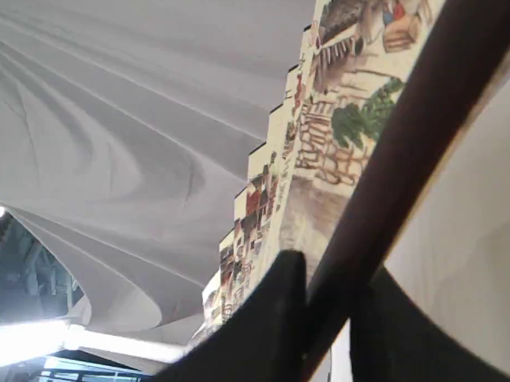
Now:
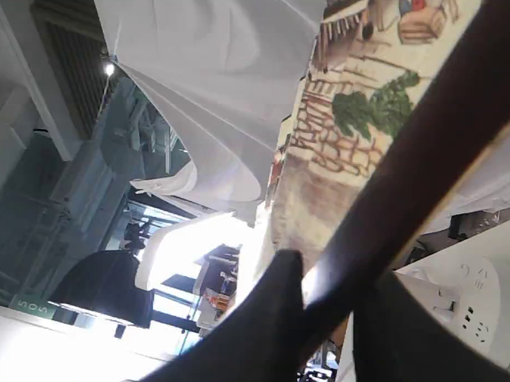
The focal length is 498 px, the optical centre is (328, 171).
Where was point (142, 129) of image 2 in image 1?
[39, 271]
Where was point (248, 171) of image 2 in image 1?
[146, 297]
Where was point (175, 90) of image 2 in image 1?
[62, 223]
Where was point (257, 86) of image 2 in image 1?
[145, 209]
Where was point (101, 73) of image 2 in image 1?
out of view
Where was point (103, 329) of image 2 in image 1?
out of view
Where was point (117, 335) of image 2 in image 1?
out of view
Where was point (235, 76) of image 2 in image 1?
[122, 202]
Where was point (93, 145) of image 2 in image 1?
out of view
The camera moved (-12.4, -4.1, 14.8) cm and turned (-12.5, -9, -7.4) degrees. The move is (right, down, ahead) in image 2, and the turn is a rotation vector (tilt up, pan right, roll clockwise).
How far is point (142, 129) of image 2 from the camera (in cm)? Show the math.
Match in image 1: (39, 271)
Lens distortion: small
Corrected for the turn = (39, 271) rotated by (12.5, 9, 7.4) degrees = (135, 128)
Disparity in x = 135 - 142 = -7 px, too small to triangulate
Estimated depth: about 655.8 cm
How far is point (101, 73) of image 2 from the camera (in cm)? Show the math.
Match in image 1: out of view, so can't triangulate
Estimated depth: about 505.5 cm
